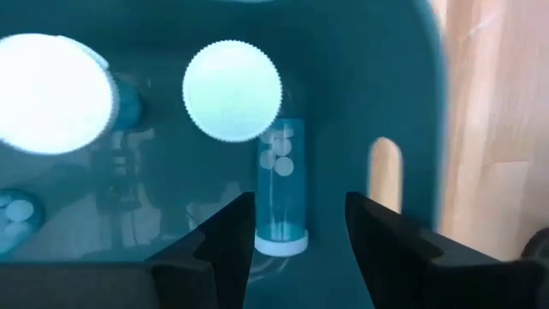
<question>gripper has to go left to reach the round white cap at x=57, y=93? True or false?</question>
<answer>True</answer>
<question>what's the side-to-side gap from the fingers to the blue bottle at x=280, y=232
Report lengths in m.</question>
<answer>0.008 m left</answer>
